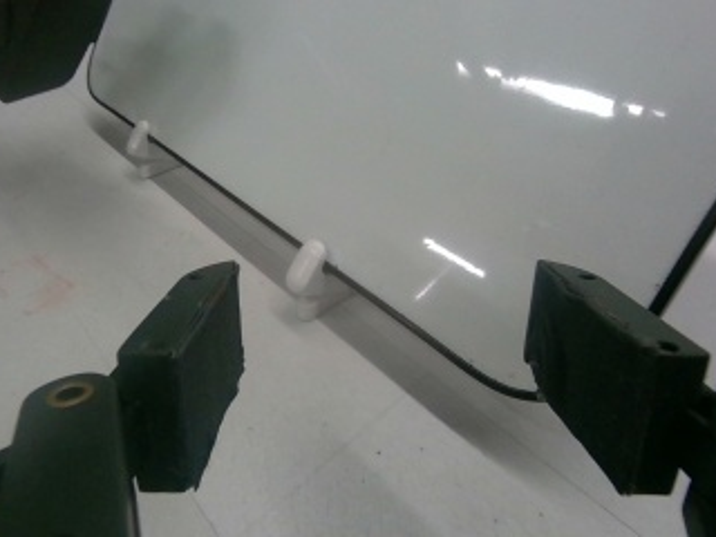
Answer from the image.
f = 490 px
What's the depth to the point at (388, 139)?
Options: 19 cm | 11 cm
19 cm
Figure out the depth difference between the point at (19, 63) and the closer point at (401, 291)
Options: 3 cm | 5 cm
5 cm
What's the range from the camera to the point at (300, 392)?
Options: 19 cm | 6 cm | 10 cm | 34 cm
19 cm
Taking depth into account, what's the distance between the point at (679, 453) and the point at (388, 139)?
Options: 7 cm | 14 cm
14 cm
Along the viewing direction, how far away is the point at (544, 437)?
Options: 33 cm | 65 cm | 9 cm | 17 cm
17 cm
Tell me if the point at (679, 453) is nearer to the camera than 4 cm.
Options: No | Yes
No
Find the depth of the point at (444, 363).
Options: 9 cm | 20 cm
20 cm
